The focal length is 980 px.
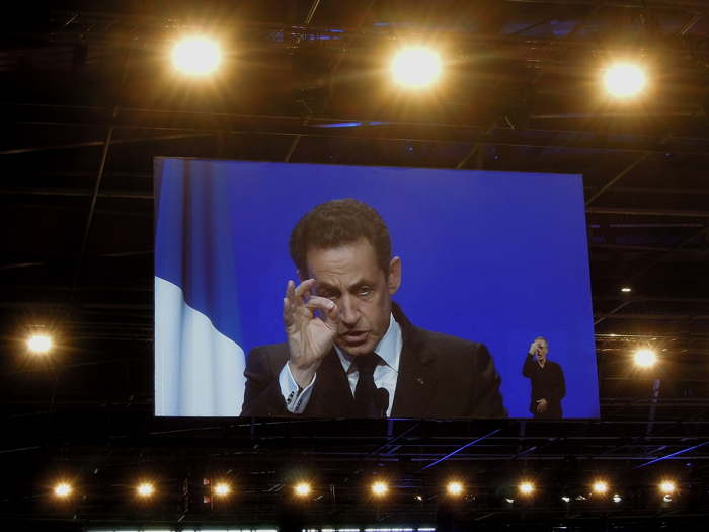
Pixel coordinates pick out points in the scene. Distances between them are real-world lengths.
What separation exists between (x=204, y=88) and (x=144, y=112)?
0.63 m

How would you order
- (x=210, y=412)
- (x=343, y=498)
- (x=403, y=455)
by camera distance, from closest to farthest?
(x=210, y=412) < (x=403, y=455) < (x=343, y=498)

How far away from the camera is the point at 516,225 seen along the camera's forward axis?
29.5ft

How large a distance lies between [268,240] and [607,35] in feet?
12.0

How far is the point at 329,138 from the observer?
10789 millimetres

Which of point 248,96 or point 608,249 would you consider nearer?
point 248,96

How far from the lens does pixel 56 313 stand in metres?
13.8

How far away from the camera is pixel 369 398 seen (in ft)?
26.8

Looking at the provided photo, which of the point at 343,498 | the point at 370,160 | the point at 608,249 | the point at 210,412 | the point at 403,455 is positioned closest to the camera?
the point at 210,412

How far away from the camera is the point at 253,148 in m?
10.7

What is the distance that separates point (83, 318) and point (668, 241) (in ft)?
27.5

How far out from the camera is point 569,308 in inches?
345

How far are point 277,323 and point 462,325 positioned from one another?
5.30ft

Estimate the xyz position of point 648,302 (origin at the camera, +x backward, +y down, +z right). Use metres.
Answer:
(-14.89, 0.55, 4.46)

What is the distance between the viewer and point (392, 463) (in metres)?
24.0

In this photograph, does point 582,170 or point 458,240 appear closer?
point 458,240

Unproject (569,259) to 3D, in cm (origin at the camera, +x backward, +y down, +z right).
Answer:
(-895, -6, 196)

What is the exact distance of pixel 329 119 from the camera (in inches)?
368

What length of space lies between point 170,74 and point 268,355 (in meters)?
2.79

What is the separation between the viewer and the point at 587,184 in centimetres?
1158

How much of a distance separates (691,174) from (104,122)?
6.87m

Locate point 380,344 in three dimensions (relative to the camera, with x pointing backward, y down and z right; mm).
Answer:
(-8359, 664, 220)
